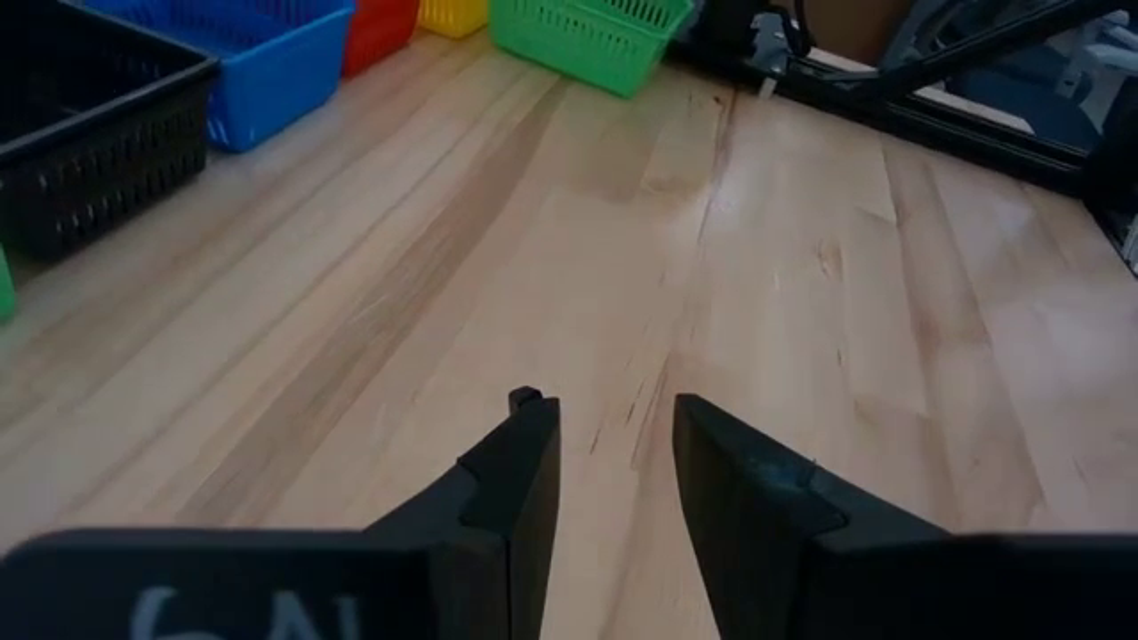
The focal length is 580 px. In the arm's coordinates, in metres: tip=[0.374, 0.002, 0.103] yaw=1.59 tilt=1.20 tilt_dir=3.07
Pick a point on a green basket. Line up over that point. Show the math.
Green basket: pixel (598, 38)
Where the gripper would land: (530, 631)
Error right in the picture ≈ 0.020 m
Error up in the picture ≈ 0.426 m
Picture right, in the arm's axes = (cos(yaw), sin(yaw)) = (cos(1.59), sin(1.59)) = (-0.019, 1.000)
Picture up, in the arm's axes = (-sin(yaw), cos(yaw)) = (-1.000, -0.019)
Move = error right * picture right + error up * picture up = 0.020 * (-0.019, 1.000) + 0.426 * (-1.000, -0.019) = (-0.426, 0.012) m
Goal = tip + move = (0.374, 0.002) + (-0.426, 0.012) = (-0.052, 0.014) m
Length of the move = sqrt((-0.426)^2 + 0.012^2) = 0.426 m
Lined up before the move (within 0.02 m)? 0.426 >= 0.02, so no
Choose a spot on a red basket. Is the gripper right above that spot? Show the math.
Red basket: pixel (381, 29)
Where the gripper would land: (530, 631)
Error right in the picture ≈ -0.139 m
Error up in the picture ≈ 0.383 m
Picture right, in the arm's axes = (cos(yaw), sin(yaw)) = (cos(1.59), sin(1.59)) = (-0.019, 1.000)
Picture up, in the arm's axes = (-sin(yaw), cos(yaw)) = (-1.000, -0.019)
Move = error right * picture right + error up * picture up = -0.139 * (-0.019, 1.000) + 0.383 * (-1.000, -0.019) = (-0.380, -0.146) m
Goal = tip + move = (0.374, 0.002) + (-0.380, -0.146) = (-0.006, -0.144) m
Length of the move = sqrt((-0.380)^2 + (-0.146)^2) = 0.407 m
Lined up (within 0.02 m)? 0.407 >= 0.02, so no
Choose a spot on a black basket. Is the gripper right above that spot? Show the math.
Black basket: pixel (104, 86)
Where the gripper would land: (530, 631)
Error right in the picture ≈ -0.243 m
Error up in the picture ≈ 0.233 m
Picture right, in the arm's axes = (cos(yaw), sin(yaw)) = (cos(1.59), sin(1.59)) = (-0.019, 1.000)
Picture up, in the arm's axes = (-sin(yaw), cos(yaw)) = (-1.000, -0.019)
Move = error right * picture right + error up * picture up = -0.243 * (-0.019, 1.000) + 0.233 * (-1.000, -0.019) = (-0.228, -0.247) m
Goal = tip + move = (0.374, 0.002) + (-0.228, -0.247) = (0.146, -0.245) m
Length of the move = sqrt((-0.228)^2 + (-0.247)^2) = 0.336 m
Lined up (within 0.02 m)? 0.336 >= 0.02, so no
